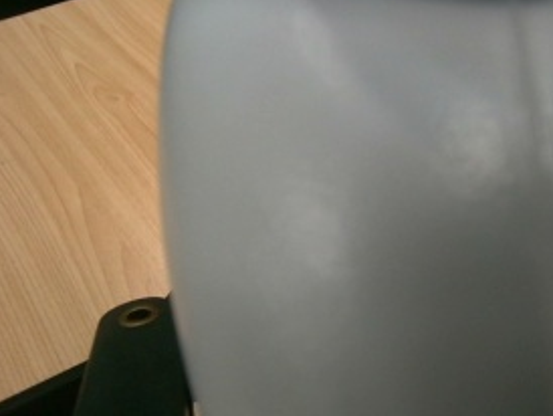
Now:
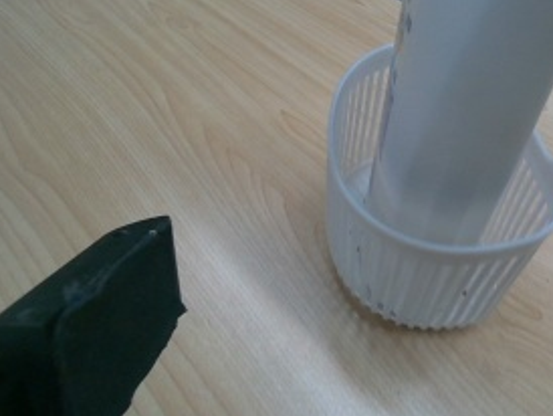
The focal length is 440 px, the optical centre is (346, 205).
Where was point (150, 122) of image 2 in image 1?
[58, 240]
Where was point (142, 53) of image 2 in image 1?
[59, 138]
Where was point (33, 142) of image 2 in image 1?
out of view
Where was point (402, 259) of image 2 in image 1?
out of view
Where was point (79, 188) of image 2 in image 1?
out of view
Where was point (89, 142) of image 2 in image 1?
out of view
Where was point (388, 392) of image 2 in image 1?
out of view
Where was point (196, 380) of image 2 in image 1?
out of view
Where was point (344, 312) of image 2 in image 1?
out of view
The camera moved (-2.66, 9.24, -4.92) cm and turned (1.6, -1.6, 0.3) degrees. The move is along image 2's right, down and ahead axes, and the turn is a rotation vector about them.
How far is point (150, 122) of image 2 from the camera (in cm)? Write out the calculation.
Same point in image 1: (58, 240)
Lens distortion: small
Without the rotation = (58, 240) rotated by (-1.6, 1.6, -0.3) degrees = (75, 253)
Disparity in y = 253 - 122 = 131 px
Pixels from centre = 253 - 205 = 48 px
Depth = (focal length · move down - pixels from centre · move ahead) / disparity = (440 · 9.24 - 48 · (-4.92)) / 131 = (4065.6 - (-236.16)) / 131 = 4301.76 / 131 = 32.8 cm
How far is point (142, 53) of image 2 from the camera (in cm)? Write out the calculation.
Same point in image 1: (59, 138)
Lens distortion: small
Without the rotation = (59, 138) rotated by (-1.6, 1.6, -0.3) degrees = (77, 153)
Disparity in y = 153 - 53 = 100 px
Pixels from centre = 153 - 205 = -52 px
Depth = (focal length · move down - pixels from centre · move ahead) / disparity = (440 · 9.24 - (-52) · (-4.92)) / 100 = (4065.6 - 255.84) / 100 = 3809.76 / 100 = 38.1 cm
